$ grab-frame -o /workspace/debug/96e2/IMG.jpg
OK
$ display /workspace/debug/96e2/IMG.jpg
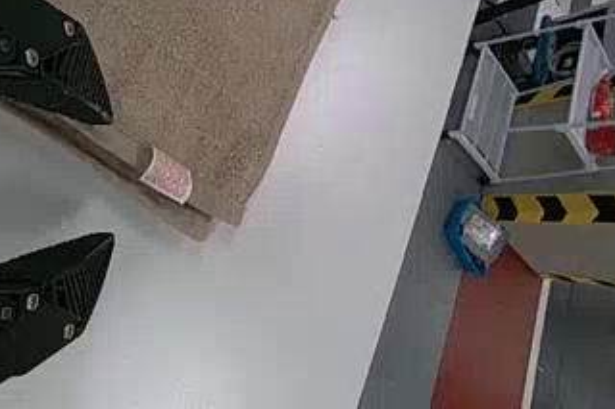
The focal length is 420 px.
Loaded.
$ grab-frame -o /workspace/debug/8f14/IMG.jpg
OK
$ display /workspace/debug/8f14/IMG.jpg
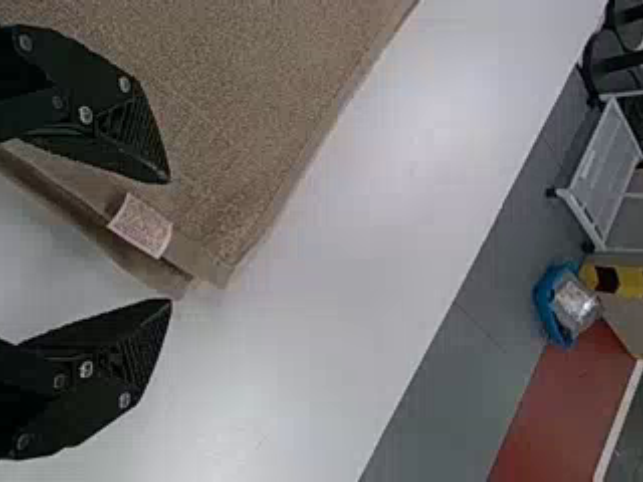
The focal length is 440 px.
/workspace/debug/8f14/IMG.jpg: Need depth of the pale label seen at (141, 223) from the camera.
7.9 inches
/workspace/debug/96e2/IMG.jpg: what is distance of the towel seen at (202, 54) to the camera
9.7 inches
